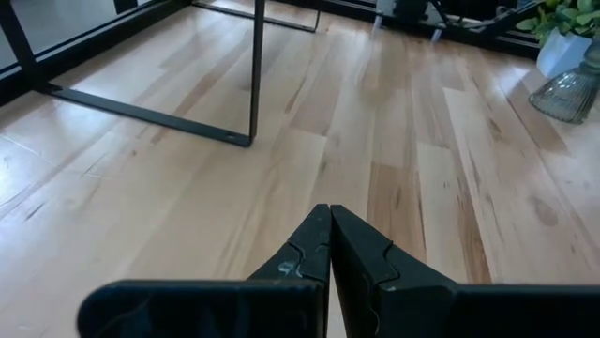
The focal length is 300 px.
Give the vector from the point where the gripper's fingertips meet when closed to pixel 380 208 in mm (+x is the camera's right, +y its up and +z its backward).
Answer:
(50, -8, -127)

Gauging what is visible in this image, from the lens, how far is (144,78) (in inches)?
12.73

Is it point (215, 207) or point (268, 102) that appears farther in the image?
point (268, 102)

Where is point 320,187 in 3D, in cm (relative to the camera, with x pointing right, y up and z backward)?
(1.4, -1.1, -24.4)

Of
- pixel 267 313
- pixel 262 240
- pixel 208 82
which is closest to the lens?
pixel 267 313

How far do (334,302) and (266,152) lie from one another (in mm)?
137

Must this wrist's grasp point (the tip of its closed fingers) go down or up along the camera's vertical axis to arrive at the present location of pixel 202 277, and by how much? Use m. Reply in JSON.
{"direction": "down", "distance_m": 0.042}

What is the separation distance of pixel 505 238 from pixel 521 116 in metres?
0.232

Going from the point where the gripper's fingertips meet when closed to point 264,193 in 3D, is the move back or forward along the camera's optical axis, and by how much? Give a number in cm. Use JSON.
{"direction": "forward", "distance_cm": 12.1}

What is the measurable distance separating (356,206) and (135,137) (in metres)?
0.192

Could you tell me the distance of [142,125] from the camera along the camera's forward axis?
26.8cm

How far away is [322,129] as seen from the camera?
301 millimetres

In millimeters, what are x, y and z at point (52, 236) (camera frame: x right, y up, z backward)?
(-151, -38, -182)

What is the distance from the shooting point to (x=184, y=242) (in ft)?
0.628

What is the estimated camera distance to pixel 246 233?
0.203 m

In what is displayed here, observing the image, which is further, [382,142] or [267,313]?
[382,142]

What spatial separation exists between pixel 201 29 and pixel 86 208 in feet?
1.089

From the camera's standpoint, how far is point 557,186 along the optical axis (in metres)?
0.292

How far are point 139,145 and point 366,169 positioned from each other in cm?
19.2

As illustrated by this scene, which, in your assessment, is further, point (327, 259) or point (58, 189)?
point (58, 189)

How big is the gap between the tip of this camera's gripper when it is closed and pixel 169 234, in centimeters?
12.9

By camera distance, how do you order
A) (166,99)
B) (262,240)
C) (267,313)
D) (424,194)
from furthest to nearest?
(166,99) > (424,194) > (262,240) > (267,313)

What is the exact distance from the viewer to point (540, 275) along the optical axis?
213mm

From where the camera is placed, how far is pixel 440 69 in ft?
1.509

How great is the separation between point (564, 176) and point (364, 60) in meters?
0.276

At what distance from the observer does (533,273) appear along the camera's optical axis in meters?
0.213

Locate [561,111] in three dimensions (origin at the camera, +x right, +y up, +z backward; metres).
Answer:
(0.333, 0.080, -0.388)
